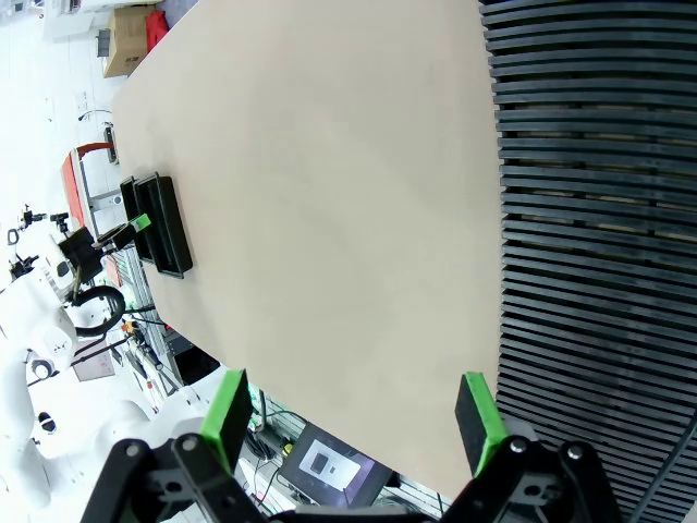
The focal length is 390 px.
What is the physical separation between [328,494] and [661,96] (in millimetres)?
779

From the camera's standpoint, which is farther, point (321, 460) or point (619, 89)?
point (321, 460)

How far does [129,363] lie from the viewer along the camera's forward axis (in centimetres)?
243.4

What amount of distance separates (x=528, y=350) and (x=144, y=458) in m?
0.22

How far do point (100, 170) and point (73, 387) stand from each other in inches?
72.54

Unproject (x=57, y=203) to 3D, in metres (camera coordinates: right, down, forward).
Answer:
(-2.413, -0.565, 2.540)

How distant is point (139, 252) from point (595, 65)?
0.90 metres

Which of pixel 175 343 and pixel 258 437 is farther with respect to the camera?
pixel 175 343

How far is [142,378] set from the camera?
7.337 feet

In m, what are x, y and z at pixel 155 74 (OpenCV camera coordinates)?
(-0.329, -0.335, 0.545)

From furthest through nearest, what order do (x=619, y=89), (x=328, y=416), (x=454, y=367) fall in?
(x=328, y=416) → (x=454, y=367) → (x=619, y=89)

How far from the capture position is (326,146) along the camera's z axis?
12.89 inches

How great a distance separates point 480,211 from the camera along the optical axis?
24.7 cm

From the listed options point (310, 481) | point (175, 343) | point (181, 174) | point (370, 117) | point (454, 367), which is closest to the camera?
point (370, 117)

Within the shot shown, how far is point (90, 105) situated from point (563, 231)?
3619 millimetres

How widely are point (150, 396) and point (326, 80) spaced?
2.52 m

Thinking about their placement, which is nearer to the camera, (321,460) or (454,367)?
(454,367)

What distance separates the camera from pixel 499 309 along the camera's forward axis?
0.26 m

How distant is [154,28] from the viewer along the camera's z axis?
6.925 ft

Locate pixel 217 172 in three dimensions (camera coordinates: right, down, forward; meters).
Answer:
(-0.173, -0.130, 0.481)

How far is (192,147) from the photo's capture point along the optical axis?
51.1 cm

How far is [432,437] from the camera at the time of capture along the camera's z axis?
1.163 feet

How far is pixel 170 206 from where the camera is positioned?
606 millimetres
